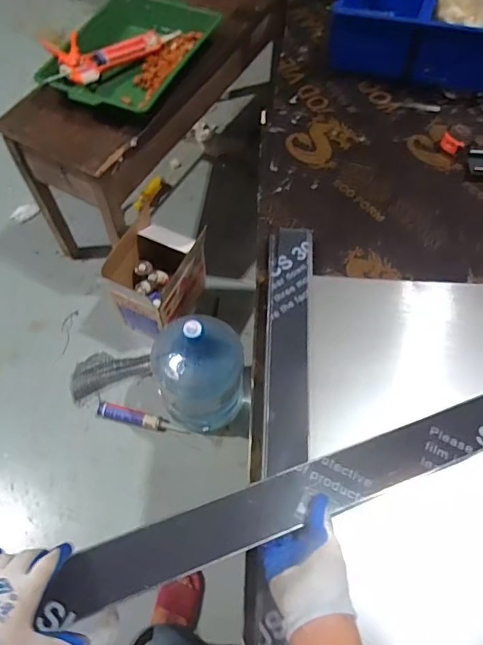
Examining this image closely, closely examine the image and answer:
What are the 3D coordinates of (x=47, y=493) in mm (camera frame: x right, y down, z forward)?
(-614, 542, 1404)

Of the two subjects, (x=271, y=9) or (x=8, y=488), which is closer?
(x=8, y=488)

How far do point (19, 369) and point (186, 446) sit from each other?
0.651m

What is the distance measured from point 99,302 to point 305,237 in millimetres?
1045

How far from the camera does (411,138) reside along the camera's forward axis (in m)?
1.088

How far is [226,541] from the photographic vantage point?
0.544 meters

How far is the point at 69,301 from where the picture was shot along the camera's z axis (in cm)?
173.9

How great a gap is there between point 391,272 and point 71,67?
985mm

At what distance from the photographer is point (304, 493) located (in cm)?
58.7

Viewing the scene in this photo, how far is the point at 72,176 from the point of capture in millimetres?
1310

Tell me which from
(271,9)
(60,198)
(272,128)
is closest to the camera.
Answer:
(272,128)

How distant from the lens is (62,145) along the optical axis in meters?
1.312

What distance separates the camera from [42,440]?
1.467m

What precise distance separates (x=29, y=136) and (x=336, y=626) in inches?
52.95

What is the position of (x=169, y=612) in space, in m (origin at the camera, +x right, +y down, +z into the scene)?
(-0.193, 0.778, 1.181)

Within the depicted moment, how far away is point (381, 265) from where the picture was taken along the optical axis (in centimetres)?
93.9

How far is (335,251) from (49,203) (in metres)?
1.081

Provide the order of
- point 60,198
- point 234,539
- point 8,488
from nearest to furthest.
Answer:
1. point 234,539
2. point 8,488
3. point 60,198

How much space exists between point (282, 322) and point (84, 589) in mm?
514

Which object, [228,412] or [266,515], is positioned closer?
[266,515]

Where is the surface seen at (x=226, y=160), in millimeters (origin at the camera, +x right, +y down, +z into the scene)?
(-68, -680, 2049)

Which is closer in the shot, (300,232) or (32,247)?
(300,232)

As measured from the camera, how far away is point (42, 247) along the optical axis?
5.906 feet
